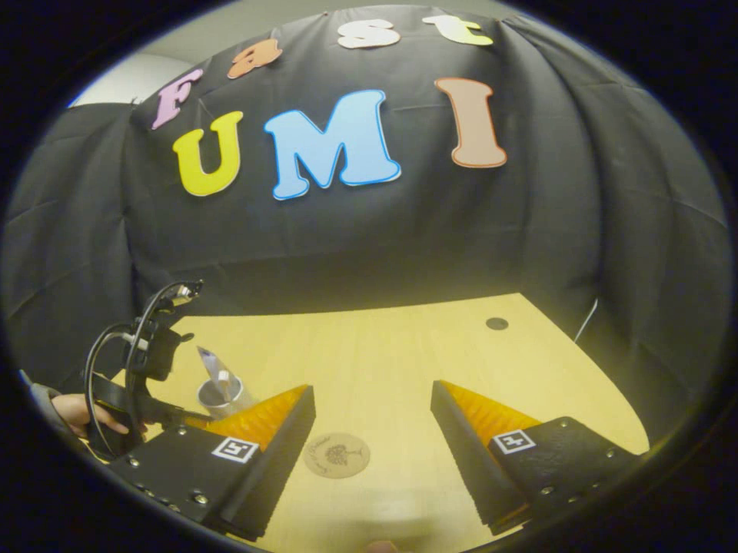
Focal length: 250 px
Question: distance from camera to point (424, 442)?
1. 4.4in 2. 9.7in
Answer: 2

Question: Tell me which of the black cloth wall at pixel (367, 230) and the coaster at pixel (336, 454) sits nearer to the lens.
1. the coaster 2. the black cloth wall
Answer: 1

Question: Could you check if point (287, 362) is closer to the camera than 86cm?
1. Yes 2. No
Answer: 1

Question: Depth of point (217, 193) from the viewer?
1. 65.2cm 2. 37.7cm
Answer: 1

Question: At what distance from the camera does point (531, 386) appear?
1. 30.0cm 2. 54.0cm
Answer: 1

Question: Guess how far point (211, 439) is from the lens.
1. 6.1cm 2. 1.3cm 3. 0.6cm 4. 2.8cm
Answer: 1

